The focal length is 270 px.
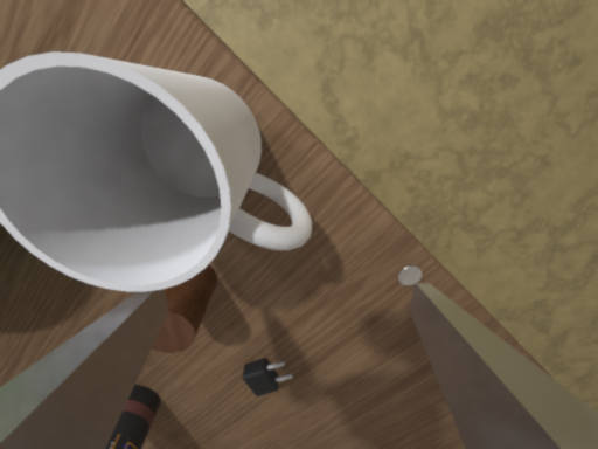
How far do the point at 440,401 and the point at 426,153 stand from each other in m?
0.690

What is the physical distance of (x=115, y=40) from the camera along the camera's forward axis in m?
0.145

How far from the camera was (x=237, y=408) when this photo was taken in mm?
290

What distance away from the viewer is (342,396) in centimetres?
28.6

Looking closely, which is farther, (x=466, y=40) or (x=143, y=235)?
(x=466, y=40)

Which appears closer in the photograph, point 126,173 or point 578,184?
point 126,173

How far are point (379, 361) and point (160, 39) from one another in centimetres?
30.3

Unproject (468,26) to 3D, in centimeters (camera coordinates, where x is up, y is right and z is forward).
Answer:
(49.2, 42.2, 67.0)

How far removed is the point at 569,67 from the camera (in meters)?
0.714

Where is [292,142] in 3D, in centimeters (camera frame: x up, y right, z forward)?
(5.2, -0.4, 17.1)

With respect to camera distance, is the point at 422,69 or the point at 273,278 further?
the point at 422,69

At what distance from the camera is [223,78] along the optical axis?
6.08 inches

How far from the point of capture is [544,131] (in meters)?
0.785

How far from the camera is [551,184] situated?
85.6cm

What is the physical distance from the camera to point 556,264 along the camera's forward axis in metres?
0.994

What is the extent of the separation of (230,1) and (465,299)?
2.554 ft

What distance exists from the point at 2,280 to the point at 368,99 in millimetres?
775
